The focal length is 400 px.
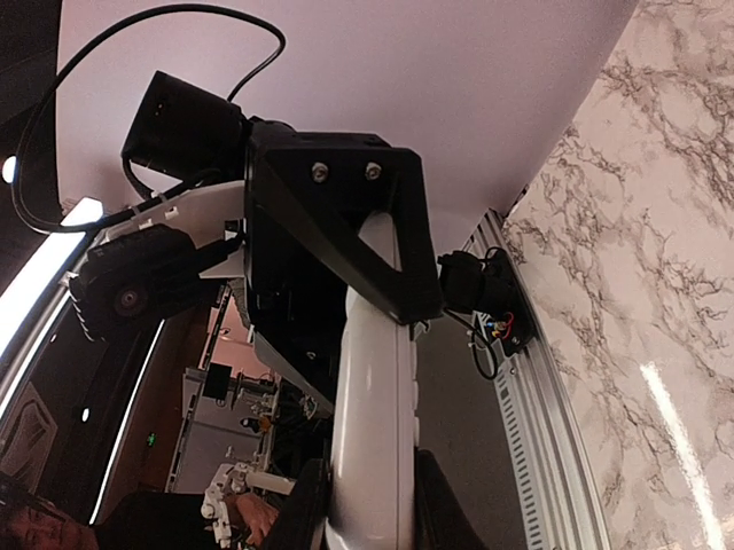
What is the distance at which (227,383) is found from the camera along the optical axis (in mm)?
3409

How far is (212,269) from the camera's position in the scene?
168 millimetres

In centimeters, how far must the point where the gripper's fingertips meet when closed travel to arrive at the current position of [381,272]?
5.5

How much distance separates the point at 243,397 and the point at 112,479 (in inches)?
73.83

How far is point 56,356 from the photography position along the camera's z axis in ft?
9.046

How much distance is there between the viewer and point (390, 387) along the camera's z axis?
0.093 metres

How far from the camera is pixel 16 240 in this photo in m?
2.009

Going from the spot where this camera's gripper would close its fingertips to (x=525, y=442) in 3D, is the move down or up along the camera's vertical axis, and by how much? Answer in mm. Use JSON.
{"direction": "down", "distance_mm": 184}

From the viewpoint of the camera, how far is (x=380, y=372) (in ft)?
0.317

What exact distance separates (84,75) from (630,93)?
939mm

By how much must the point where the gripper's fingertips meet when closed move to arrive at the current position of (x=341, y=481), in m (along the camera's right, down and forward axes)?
(-0.006, -0.006, -0.017)

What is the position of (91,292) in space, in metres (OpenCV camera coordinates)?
(-0.098, 0.008, 0.122)

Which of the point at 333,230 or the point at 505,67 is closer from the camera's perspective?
the point at 333,230

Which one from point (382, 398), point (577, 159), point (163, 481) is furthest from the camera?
point (163, 481)

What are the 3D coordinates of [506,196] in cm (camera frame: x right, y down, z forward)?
(29.6, -15.1, 74.4)

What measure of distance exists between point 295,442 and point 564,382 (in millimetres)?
3099

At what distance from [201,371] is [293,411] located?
1.062 m

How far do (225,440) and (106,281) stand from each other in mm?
3783

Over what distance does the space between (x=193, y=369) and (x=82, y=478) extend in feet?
5.462

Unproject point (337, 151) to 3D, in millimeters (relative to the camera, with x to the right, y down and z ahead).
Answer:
(-8, -44, 142)

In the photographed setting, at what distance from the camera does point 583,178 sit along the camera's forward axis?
0.510 m

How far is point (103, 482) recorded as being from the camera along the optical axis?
2926 millimetres

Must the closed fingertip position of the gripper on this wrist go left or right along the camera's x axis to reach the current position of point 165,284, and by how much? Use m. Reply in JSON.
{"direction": "left", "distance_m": 0.081}

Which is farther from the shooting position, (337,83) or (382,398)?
(337,83)

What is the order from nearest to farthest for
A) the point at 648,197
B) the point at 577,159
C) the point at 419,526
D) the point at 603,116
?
1. the point at 419,526
2. the point at 648,197
3. the point at 603,116
4. the point at 577,159

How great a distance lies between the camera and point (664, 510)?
0.248m

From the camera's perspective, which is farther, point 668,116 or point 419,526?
point 668,116
